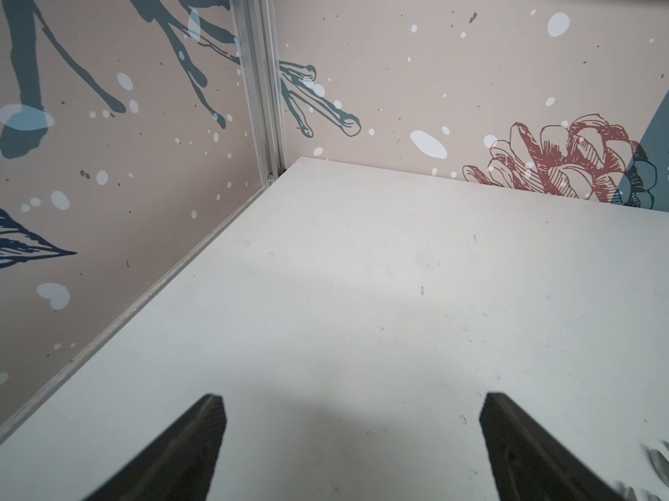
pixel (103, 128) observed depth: 0.280 metres
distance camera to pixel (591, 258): 0.302 metres
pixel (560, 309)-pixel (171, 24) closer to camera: Pixel (560, 309)
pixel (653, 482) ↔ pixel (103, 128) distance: 0.486 metres
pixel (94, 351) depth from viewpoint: 0.303 metres
